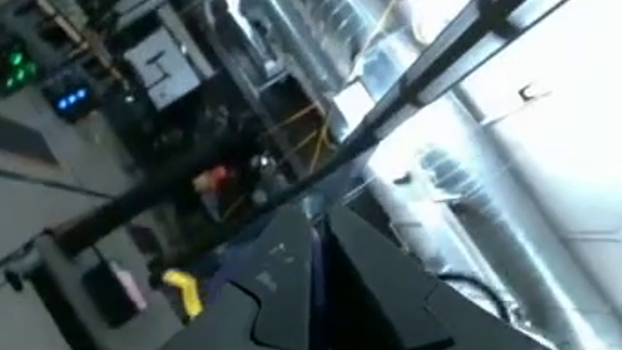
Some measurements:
1. the spot at pixel (542, 77) further from lens than the spot at pixel (272, 276)
yes
2. In this picture, how far from the camera is the spot at pixel (568, 57) (metres)?
3.28
3. Measure the spot at pixel (568, 57) to the spot at pixel (606, 93), straight line. Measure in metres.
0.27
4. Of the spot at pixel (62, 210) and the spot at pixel (518, 2), which sits deeper in the scene?
spot at pixel (62, 210)
5. Give the 3D distance separating the spot at pixel (62, 210) and the spot at pixel (518, 2). Measure in metres.
3.69
6. how far the spot at pixel (203, 53) from the spot at pixel (542, 77)
Measure in metres.
2.75
7. How far off is the spot at pixel (606, 93) from whoever took this picture (metres)?
3.21
8. Camera-to-spot at pixel (203, 53) range (metres)?
5.02
